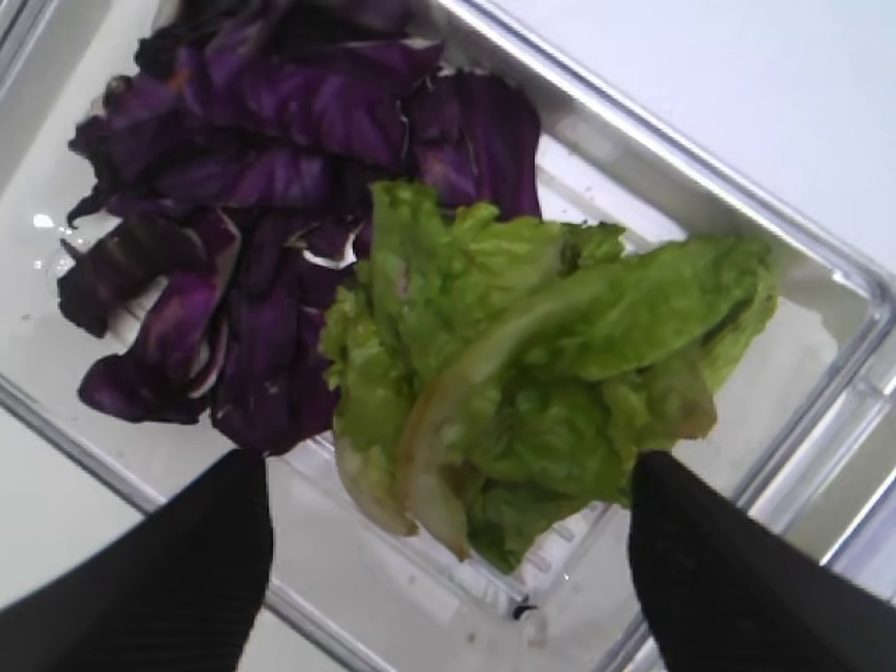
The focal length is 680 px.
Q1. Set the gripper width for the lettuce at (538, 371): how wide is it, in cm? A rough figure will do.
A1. around 10 cm

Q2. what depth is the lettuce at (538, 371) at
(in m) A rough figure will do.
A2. around 0.17 m

